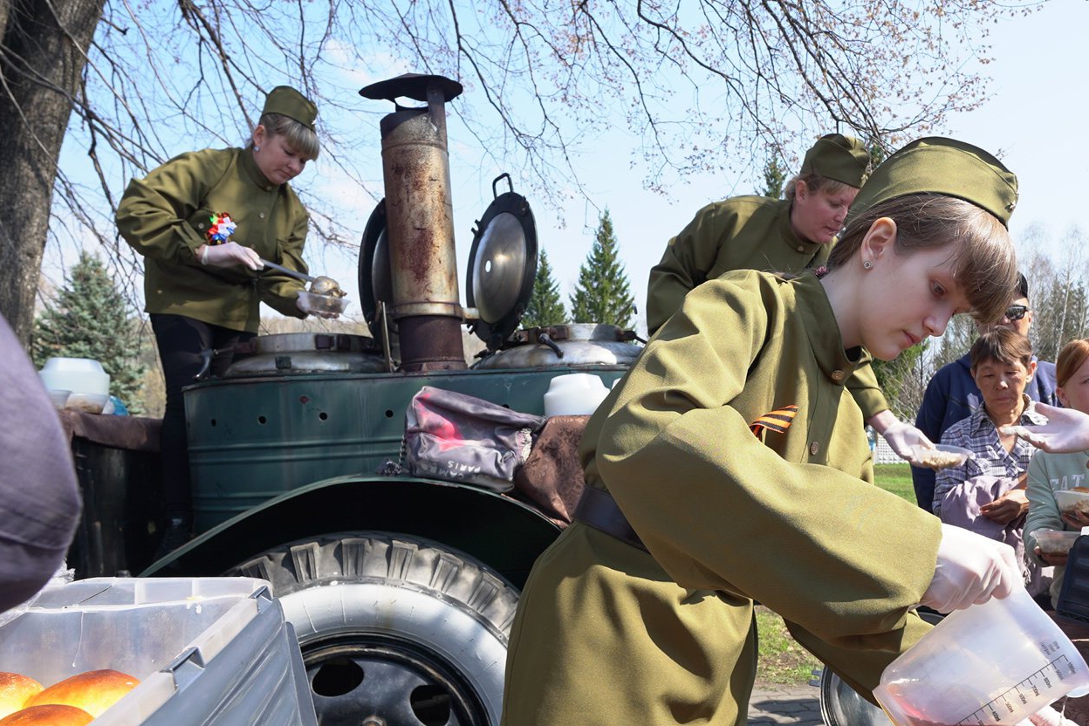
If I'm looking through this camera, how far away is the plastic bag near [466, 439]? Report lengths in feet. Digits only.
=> 7.3
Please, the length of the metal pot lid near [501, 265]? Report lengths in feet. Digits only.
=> 1.6
